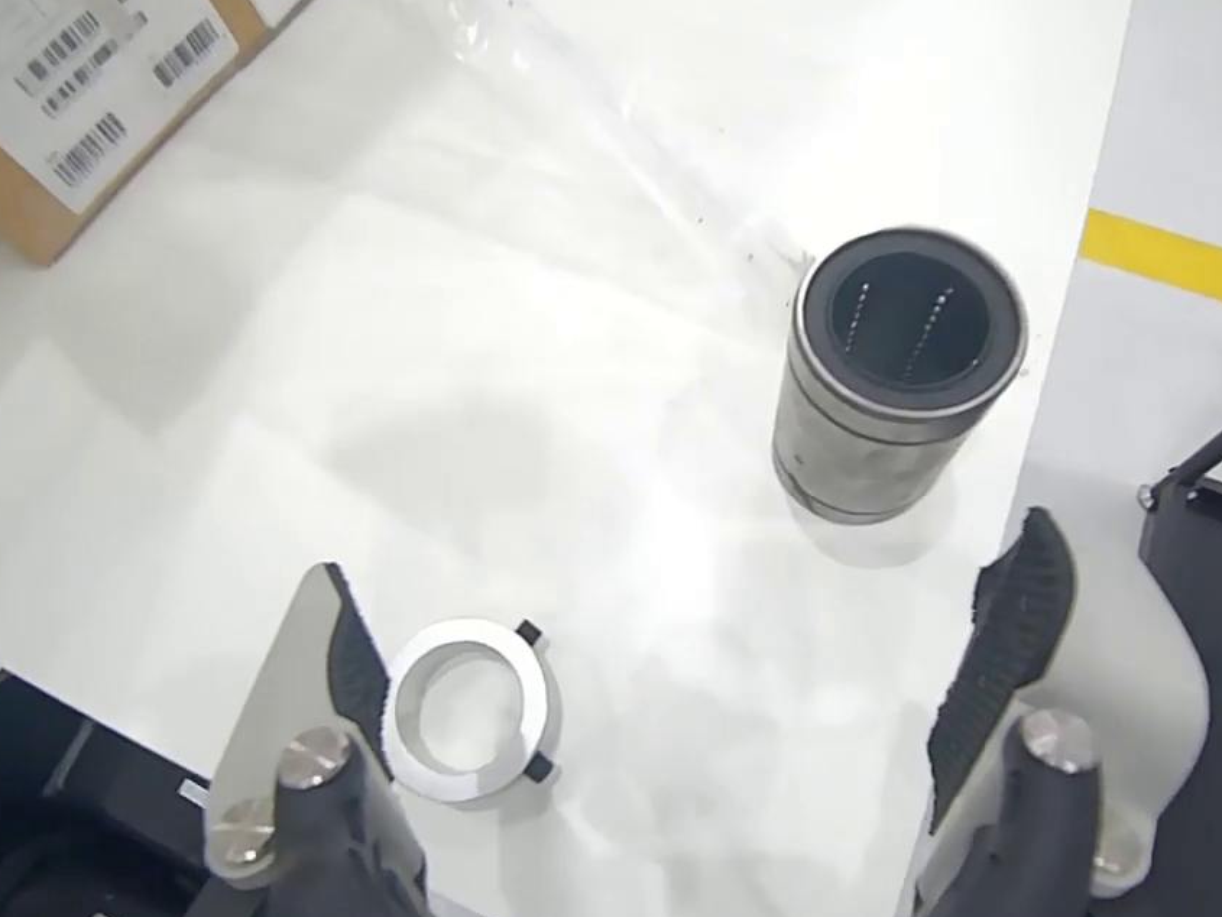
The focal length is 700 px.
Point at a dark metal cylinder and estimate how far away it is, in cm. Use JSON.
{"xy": [908, 334], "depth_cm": 16.7}
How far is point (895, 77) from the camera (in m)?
0.261
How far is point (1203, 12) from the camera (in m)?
1.120
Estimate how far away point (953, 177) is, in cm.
24.5
